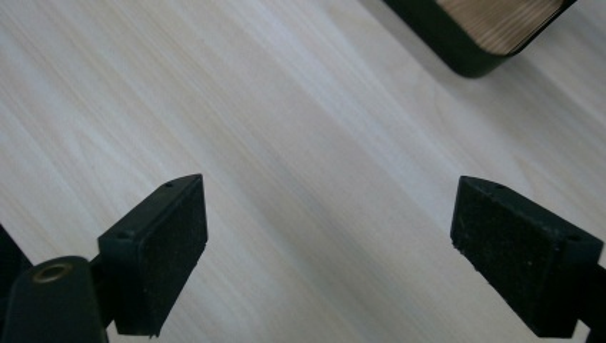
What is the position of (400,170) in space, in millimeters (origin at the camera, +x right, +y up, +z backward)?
(62, 0, -196)

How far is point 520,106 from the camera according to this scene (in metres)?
0.206

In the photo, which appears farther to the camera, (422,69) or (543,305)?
(422,69)

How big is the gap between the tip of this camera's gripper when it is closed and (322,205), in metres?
0.080

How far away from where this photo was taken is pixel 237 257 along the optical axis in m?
0.184

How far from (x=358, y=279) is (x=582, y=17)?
0.789 ft

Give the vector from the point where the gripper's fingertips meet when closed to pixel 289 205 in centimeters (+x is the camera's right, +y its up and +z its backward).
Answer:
(-1.7, -1.4, -7.8)

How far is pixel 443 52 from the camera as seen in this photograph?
0.670ft

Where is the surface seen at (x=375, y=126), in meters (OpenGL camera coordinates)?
(0.047, 0.029, -0.201)

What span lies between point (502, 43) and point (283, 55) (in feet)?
0.481

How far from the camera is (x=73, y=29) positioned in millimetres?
207

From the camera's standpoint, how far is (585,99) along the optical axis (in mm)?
208

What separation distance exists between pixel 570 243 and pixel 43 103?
10.43 inches

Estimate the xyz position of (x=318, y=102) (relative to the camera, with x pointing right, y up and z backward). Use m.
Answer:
(0.010, 0.045, -0.203)

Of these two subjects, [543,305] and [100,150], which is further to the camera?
[100,150]

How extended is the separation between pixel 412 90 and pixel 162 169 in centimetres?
16.9

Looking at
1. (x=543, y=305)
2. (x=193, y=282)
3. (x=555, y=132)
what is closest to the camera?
(x=543, y=305)

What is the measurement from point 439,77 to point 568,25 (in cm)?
10.3

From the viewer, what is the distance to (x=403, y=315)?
0.181m

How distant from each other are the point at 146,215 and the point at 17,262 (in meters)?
0.177

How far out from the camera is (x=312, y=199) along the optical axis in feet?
0.629

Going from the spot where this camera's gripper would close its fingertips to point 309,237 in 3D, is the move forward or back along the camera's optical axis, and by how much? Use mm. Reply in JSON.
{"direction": "forward", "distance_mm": 75}

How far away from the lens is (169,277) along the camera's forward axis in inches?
2.89

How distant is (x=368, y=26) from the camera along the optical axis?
21.3 cm

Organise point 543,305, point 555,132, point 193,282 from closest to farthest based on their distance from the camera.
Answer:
point 543,305 < point 193,282 < point 555,132

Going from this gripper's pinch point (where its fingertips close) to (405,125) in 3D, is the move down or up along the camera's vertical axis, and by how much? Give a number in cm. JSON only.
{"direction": "up", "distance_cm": 3.7}

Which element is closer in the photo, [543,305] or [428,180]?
[543,305]
